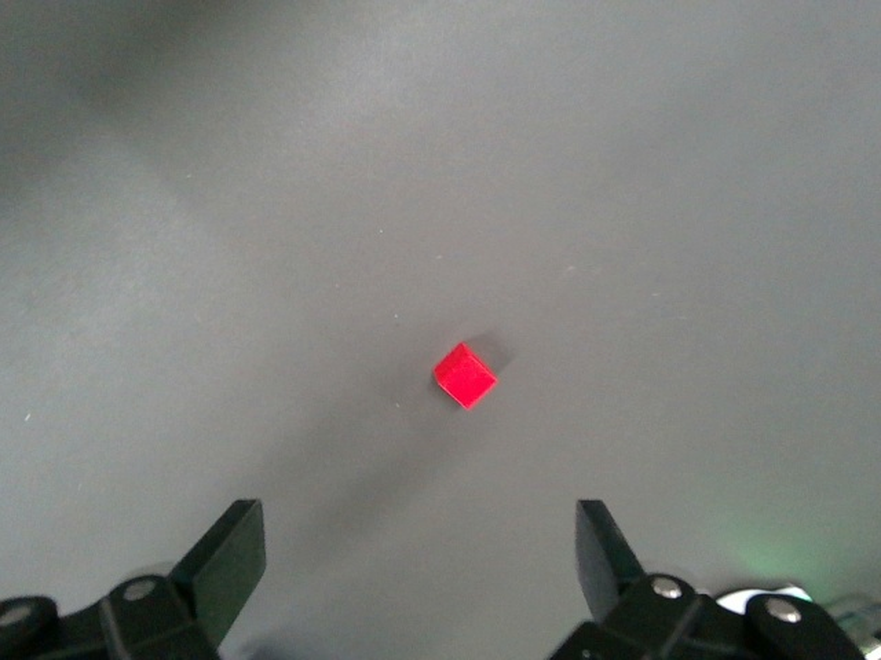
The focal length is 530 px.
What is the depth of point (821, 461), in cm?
57.7
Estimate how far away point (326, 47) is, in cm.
38.1
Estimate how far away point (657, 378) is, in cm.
51.1
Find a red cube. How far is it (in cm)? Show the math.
Position in the image: (463, 374)
Edge pixels: (445, 358), (482, 395)
Span in the image = √((482 − 445)² + (395 − 358)²) = 52 px
Actual span ≈ 4.4 cm
Distance from the camera = focal length × actual span / span in the image = 530 × 4.4 / 52 = 44.8 cm
